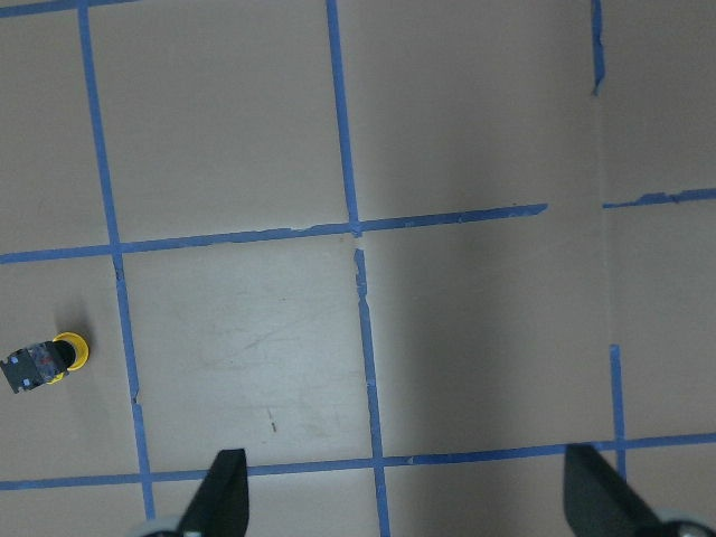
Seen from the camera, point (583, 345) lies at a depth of 488 millimeters.
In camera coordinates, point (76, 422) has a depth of 518 millimeters.
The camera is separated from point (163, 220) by 488 millimeters.
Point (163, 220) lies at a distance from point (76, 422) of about 224 millimeters.
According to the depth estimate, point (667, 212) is 470 millimeters from the camera.
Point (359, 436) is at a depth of 508 millimeters.
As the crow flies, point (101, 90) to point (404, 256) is 317 millimeters.
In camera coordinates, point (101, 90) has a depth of 474 millimeters.
